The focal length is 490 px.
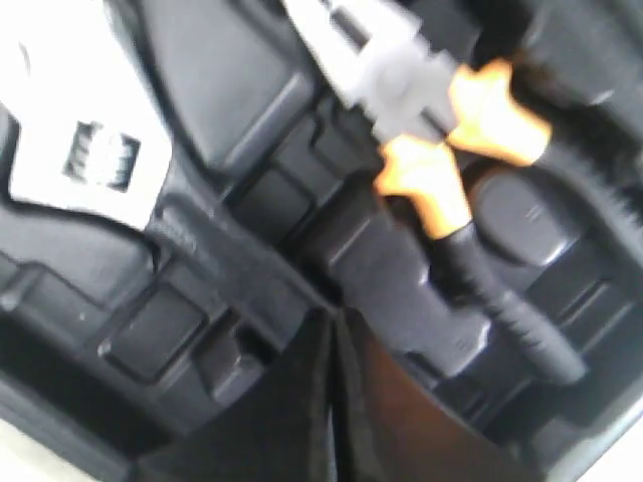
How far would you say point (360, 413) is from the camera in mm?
72

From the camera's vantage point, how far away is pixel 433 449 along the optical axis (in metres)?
0.06

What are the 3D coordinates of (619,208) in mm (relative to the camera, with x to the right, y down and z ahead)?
(90, -4, 150)

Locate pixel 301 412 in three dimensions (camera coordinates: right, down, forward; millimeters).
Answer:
(-3, 27, 72)

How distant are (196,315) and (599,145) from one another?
130 mm

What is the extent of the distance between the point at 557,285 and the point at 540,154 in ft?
0.15

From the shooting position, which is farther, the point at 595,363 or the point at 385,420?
the point at 595,363

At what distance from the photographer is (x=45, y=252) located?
128mm

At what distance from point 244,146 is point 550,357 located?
115mm

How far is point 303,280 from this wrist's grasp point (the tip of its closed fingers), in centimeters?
2.6

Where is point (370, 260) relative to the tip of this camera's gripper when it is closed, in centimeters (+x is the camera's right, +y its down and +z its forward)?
(1.2, -2.3, 1.4)

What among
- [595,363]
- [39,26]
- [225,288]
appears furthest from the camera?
[595,363]

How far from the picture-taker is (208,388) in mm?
145

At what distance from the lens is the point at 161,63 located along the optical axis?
11.8 cm

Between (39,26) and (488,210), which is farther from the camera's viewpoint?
(488,210)

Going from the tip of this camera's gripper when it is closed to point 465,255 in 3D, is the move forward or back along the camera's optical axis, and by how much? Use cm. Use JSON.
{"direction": "forward", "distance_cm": 2.2}

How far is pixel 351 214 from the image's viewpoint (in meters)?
0.14

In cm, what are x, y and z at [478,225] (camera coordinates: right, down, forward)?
(4.6, 0.1, 14.4)

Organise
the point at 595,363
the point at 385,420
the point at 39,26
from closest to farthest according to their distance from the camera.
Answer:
1. the point at 385,420
2. the point at 39,26
3. the point at 595,363

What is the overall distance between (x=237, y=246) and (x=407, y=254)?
0.05 m

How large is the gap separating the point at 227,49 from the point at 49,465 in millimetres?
146

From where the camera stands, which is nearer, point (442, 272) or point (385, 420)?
point (385, 420)

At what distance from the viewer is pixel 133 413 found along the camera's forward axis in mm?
152

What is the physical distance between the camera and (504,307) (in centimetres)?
14.8

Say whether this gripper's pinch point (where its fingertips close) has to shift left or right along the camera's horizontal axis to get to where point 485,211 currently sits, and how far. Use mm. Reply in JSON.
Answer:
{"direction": "right", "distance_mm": 46}

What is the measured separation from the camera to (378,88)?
13.1cm
